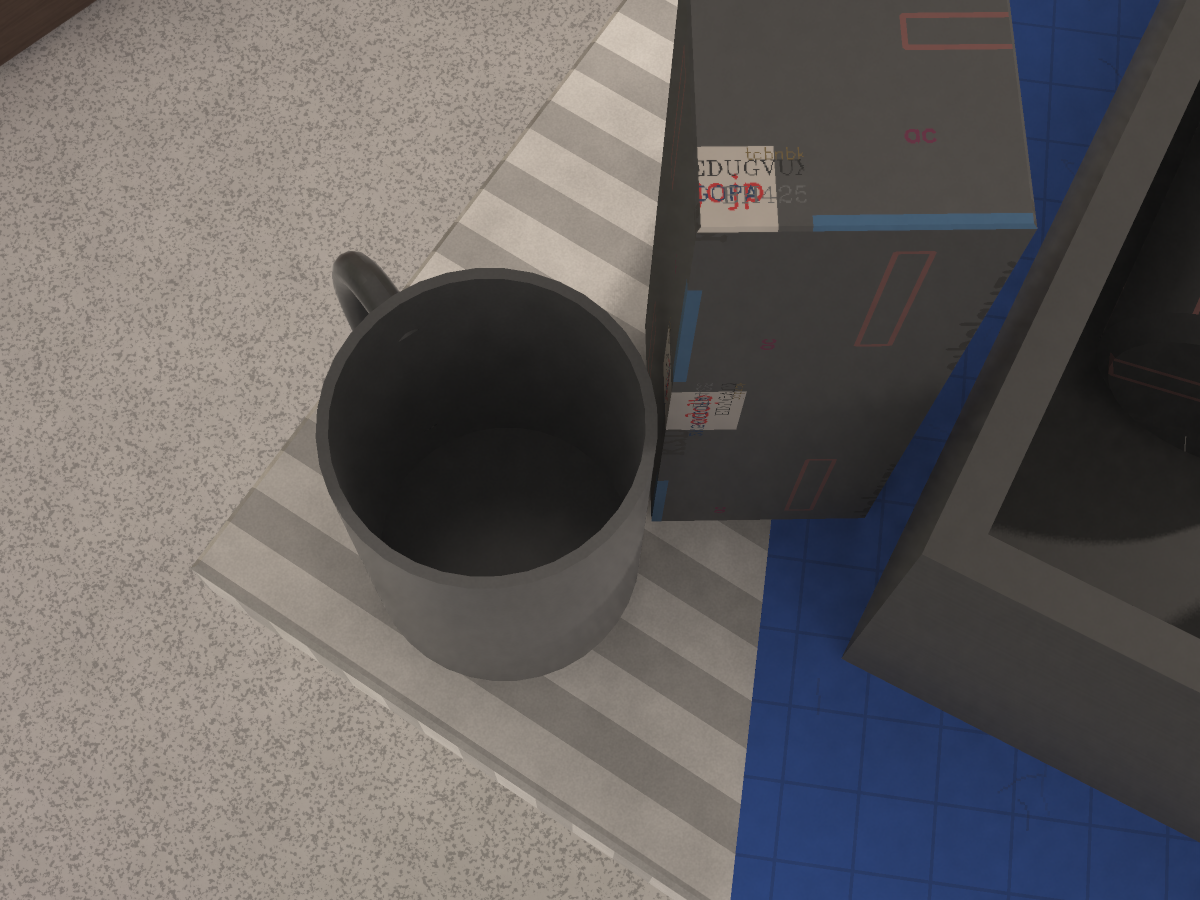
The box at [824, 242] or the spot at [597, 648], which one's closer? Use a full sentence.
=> Between the spot at [597, 648] and the box at [824, 242], the one closer to the camera is the box at [824, 242].
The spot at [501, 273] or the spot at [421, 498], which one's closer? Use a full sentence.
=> Between the spot at [421, 498] and the spot at [501, 273], the one closer to the camera is the spot at [501, 273].
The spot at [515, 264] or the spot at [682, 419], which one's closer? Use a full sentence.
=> Between the spot at [682, 419] and the spot at [515, 264], the one closer to the camera is the spot at [682, 419].
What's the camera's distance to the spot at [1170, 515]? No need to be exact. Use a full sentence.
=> The scene depth at the spot at [1170, 515] is 0.50 metres.
